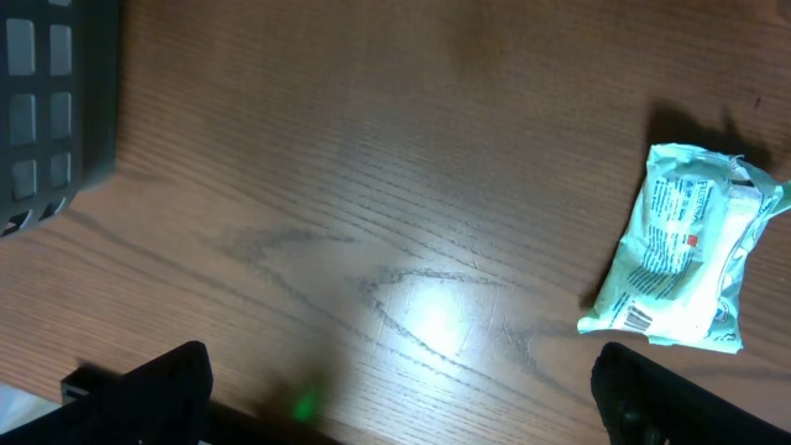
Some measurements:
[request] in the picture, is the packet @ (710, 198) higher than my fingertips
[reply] Yes.
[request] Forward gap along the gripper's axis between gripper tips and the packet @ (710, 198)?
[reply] 11.5 cm ahead.
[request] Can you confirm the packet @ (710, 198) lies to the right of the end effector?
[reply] yes
